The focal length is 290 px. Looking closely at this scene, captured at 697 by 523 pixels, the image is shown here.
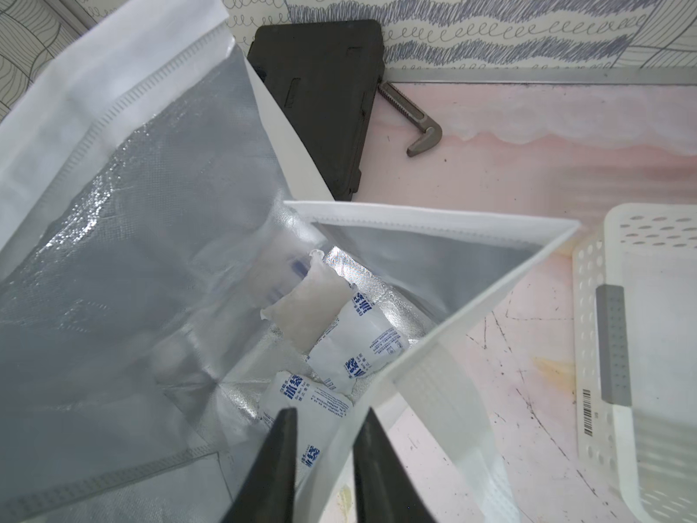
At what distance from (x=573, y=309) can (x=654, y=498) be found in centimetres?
15.0

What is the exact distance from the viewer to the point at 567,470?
28.7cm

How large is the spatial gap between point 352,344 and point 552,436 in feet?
0.654

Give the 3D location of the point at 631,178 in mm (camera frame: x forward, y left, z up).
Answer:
(342, -302, 83)

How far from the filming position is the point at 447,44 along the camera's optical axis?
0.400m

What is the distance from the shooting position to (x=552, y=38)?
371 mm

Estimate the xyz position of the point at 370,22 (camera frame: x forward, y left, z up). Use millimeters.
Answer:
(378, -28, 290)

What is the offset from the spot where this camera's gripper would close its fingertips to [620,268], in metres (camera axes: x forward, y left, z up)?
(0.149, -0.215, 0.044)

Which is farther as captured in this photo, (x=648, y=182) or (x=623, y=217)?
(x=648, y=182)

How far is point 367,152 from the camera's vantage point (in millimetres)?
403

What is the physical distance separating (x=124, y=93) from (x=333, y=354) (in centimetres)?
26.8

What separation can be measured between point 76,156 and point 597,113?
1.608 ft

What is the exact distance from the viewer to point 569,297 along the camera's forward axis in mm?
322

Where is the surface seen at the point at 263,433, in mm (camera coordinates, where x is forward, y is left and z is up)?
(305, 91, -169)

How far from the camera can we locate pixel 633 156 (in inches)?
13.67

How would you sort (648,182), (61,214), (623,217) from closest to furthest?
(61,214)
(623,217)
(648,182)

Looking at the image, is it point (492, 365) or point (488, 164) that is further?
point (488, 164)

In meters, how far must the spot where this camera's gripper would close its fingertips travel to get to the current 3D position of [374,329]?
0.217

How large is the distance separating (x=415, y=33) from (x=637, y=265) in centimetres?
35.6

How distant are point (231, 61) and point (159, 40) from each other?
0.032 meters

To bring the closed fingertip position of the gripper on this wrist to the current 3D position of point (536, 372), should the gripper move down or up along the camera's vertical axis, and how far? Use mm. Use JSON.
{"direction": "down", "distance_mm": 53}

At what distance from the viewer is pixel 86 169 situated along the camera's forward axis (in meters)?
0.112

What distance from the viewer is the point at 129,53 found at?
10.0 centimetres

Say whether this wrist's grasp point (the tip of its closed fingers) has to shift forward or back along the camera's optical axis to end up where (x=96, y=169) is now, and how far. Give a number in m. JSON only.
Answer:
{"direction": "forward", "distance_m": 0.020}

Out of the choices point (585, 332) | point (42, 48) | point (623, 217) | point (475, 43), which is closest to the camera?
point (623, 217)

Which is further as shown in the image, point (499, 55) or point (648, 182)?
point (499, 55)

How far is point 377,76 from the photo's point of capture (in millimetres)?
394
